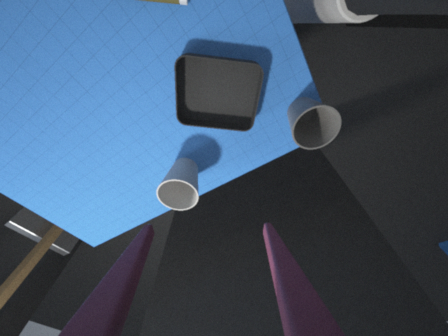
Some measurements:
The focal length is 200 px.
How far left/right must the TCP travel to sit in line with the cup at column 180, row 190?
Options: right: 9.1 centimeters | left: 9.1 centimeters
left: 9.1 centimeters
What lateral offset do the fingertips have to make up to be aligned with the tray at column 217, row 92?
Right: 0.1 centimeters.
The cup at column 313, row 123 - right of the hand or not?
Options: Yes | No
Yes
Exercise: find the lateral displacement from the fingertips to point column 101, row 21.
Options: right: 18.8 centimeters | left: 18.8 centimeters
left: 18.8 centimeters
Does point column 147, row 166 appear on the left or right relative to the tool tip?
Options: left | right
left
